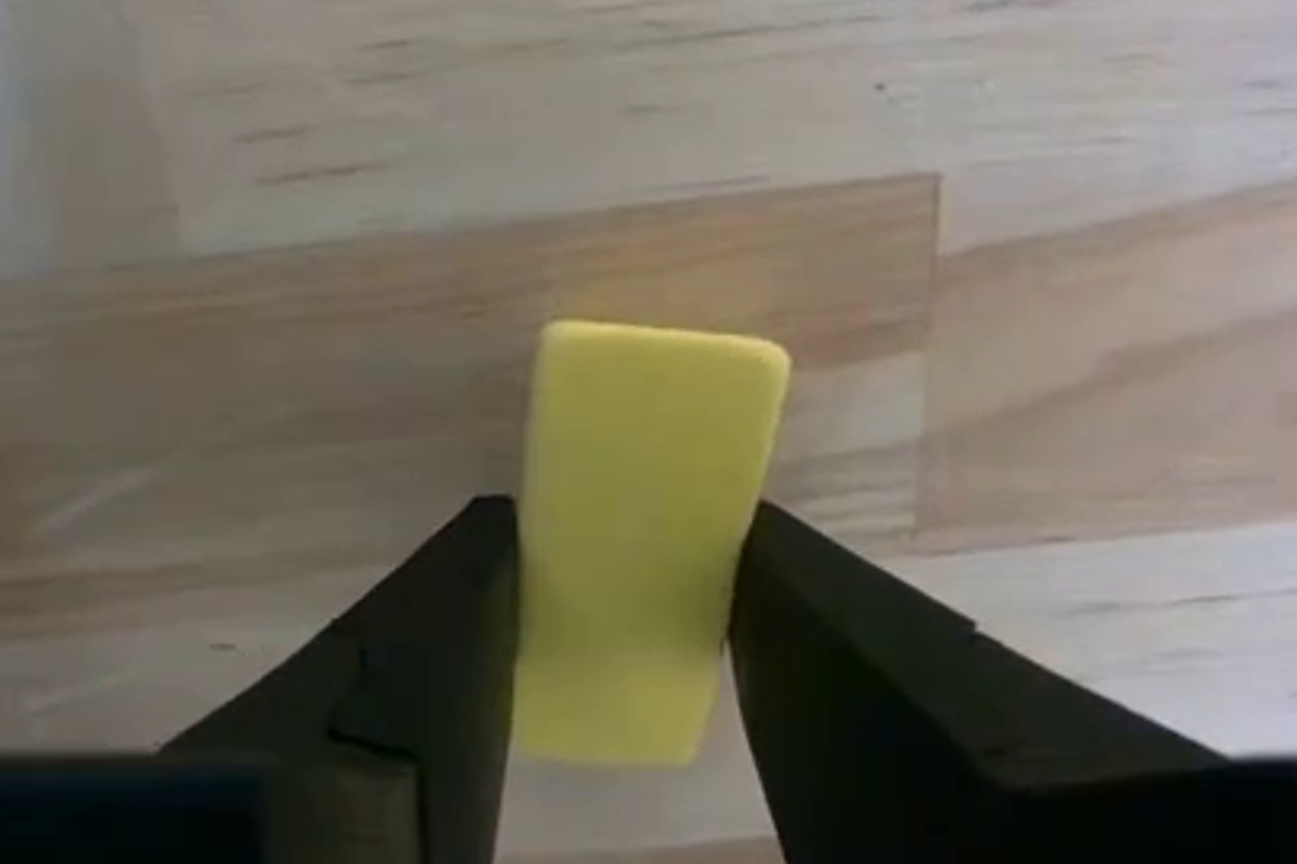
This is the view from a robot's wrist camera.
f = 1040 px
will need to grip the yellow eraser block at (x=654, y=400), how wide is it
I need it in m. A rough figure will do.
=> 0.02 m.
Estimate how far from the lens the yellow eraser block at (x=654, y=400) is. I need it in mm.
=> 90 mm.
